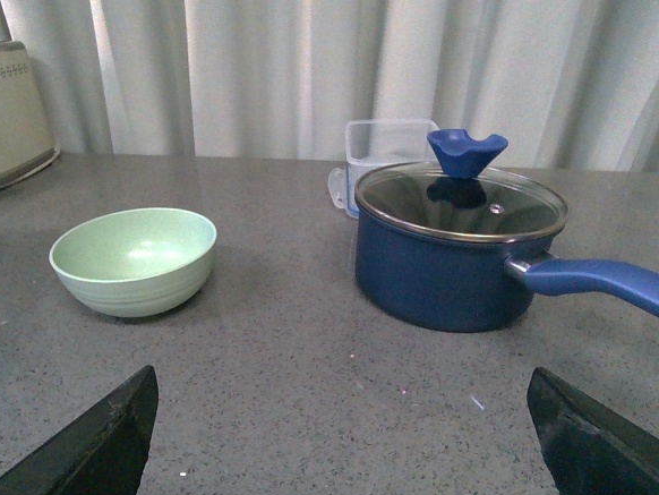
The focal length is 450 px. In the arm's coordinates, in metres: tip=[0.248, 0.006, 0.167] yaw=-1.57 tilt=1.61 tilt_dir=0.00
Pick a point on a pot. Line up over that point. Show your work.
Pot: at (453, 257)
Going straight down, the gripper lands: below the image
Offset right in the image ≈ 0.103 m
Offset up in the image ≈ 0.220 m
Image right, in the arm's axes = (cos(yaw), sin(yaw)) = (cos(-1.57), sin(-1.57)) = (0.001, -1.000)
Image up, in the arm's axes = (-sin(yaw), cos(yaw)) = (1.000, 0.001)
Move = offset right × image right + offset up × image up = 0.103 × (0.001, -1.000) + 0.220 × (1.000, 0.001) = (0.220, -0.103) m
New position = tip + move = (0.248, 0.006) + (0.220, -0.103) = (0.468, -0.097) m
Distance to move = √(0.220² + (-0.103)²) = 0.243 m
Lined up to begin with (within 0.02 m)? 0.243 ≥ 0.02, so no
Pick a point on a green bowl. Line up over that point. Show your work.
Green bowl: at (131, 263)
Going straight down, the gripper lands: below the image
Offset right in the image ≈ -0.174 m
Offset up in the image ≈ 0.317 m
Image right, in the arm's axes = (cos(yaw), sin(yaw)) = (cos(-1.57), sin(-1.57)) = (0.001, -1.000)
Image up, in the arm's axes = (-sin(yaw), cos(yaw)) = (1.000, 0.001)
Move = offset right × image right + offset up × image up = -0.174 × (0.001, -1.000) + 0.317 × (1.000, 0.001) = (0.317, 0.174) m
New position = tip + move = (0.248, 0.006) + (0.317, 0.174) = (0.565, 0.180) m
Distance to move = √(0.317² + 0.174²) = 0.362 m
Lined up to begin with (within 0.02 m)? 0.362 ≥ 0.02, so no
